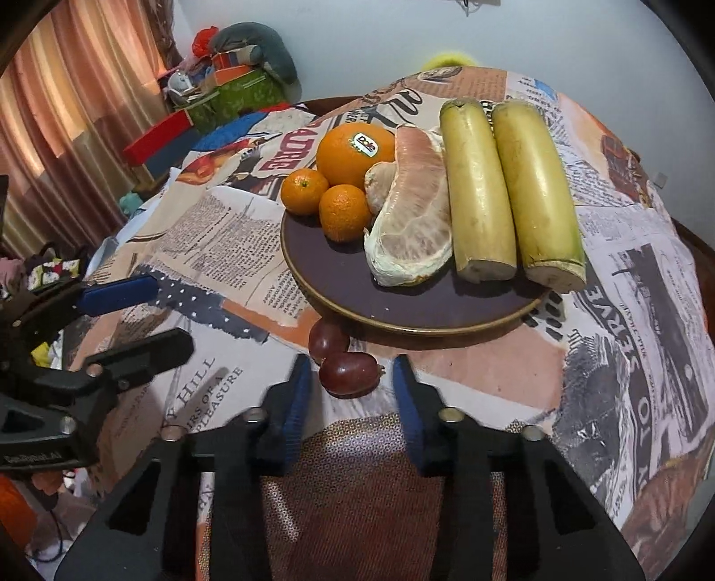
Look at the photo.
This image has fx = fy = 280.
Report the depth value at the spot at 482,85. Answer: 33.4 cm
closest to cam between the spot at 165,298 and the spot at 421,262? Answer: the spot at 421,262
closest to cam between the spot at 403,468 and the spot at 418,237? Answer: the spot at 403,468
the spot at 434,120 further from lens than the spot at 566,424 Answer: yes
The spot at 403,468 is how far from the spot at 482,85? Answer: 54.2 cm
